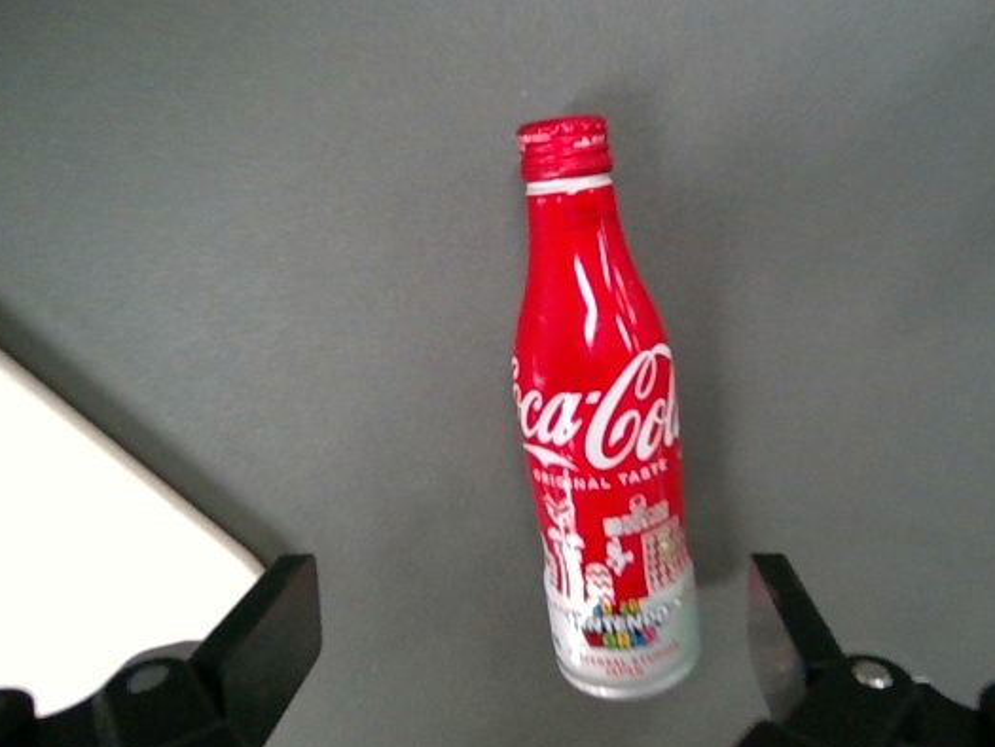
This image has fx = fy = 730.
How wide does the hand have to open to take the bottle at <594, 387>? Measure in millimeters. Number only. 45
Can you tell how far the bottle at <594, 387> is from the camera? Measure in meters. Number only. 0.20
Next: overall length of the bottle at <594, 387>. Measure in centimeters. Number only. 17
